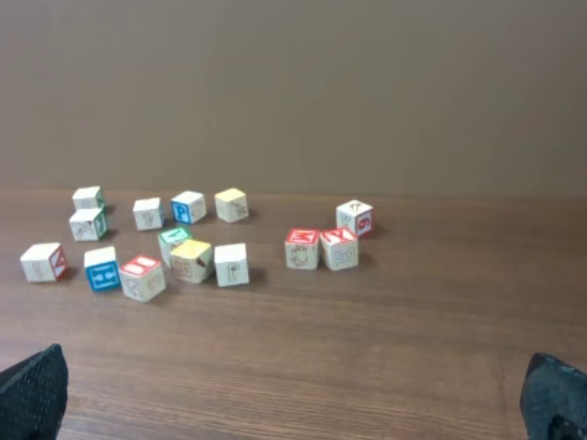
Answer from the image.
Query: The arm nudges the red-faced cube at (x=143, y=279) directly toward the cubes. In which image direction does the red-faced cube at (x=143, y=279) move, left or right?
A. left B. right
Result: B.
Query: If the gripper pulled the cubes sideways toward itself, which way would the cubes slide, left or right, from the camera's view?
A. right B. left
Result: A.
